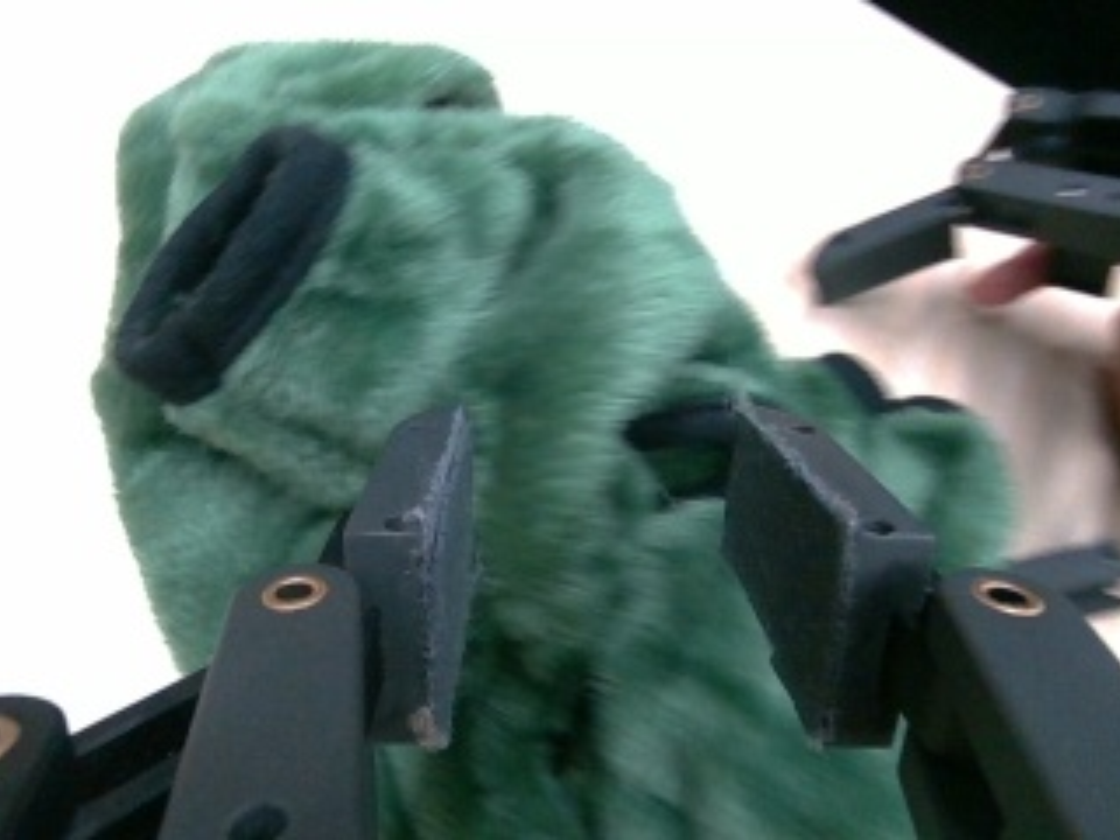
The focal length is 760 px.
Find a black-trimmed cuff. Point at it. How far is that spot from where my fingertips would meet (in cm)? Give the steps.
Where the fingertips would meet: at (600, 470), depth ≈ 11.4 cm
Black-trimmed cuff: at (229, 264), depth ≈ 11.2 cm
Ahead = object depth - fingertip depth = 11.2 - 11.4 = -0.2 cm
Right of the fingertips ≈ -5.5 cm
Down from the fingertips ≈ -3.1 cm
Straight-line distance = sqrt(ahead^2 + right^2 + down^2) = sqrt((-0.2)^2 + (-5.5)^2 + (-3.1)^2) = 6.3 cm
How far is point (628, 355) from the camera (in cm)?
12.9
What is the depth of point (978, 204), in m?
0.201
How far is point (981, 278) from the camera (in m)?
0.233
